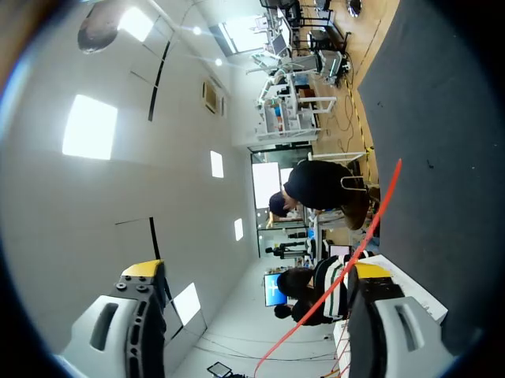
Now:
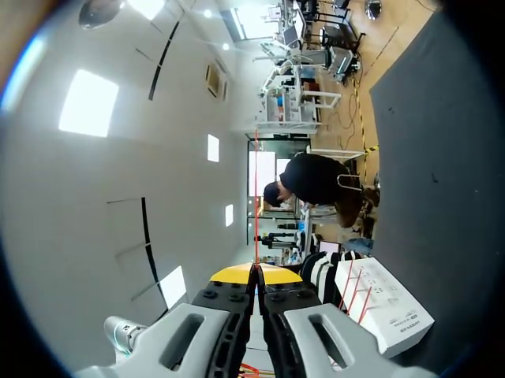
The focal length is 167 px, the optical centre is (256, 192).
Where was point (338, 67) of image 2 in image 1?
[329, 70]
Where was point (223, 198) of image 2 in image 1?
[231, 213]
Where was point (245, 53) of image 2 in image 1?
[238, 67]
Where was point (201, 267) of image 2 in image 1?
[215, 282]
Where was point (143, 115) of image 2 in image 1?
[144, 136]
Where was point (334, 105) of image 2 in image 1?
[330, 109]
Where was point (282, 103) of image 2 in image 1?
[280, 113]
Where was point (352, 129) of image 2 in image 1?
[351, 130]
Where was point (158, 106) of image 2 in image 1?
[159, 127]
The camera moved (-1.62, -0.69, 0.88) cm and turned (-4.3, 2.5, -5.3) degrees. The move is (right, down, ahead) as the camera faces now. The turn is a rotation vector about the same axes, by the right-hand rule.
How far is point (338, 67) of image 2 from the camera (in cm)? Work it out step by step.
In image 1: (329, 70)
Lens distortion: too large to triangulate
Depth by eye ~ 156.7 cm
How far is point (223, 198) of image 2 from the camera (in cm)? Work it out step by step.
In image 1: (231, 213)
Lens distortion: small
Corrected for the turn = (231, 213) rotated by (4.3, -2.5, 5.3) degrees = (222, 198)
Parallax in x = 222 - 223 = -1 px, too small to triangulate
Depth by eye ~ 434.2 cm
